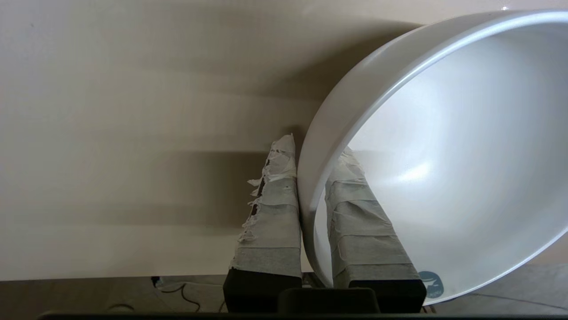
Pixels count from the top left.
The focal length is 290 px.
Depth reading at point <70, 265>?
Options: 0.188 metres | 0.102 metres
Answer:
0.188 metres
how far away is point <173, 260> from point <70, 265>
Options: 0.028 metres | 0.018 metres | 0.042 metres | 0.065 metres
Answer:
0.065 metres
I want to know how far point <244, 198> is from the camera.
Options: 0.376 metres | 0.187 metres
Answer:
0.187 metres
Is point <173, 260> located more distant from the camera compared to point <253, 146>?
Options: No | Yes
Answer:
Yes
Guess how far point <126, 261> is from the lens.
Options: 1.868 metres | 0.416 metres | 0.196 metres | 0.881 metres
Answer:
0.196 metres
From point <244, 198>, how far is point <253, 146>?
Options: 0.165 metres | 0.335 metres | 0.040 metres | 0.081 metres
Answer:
0.040 metres
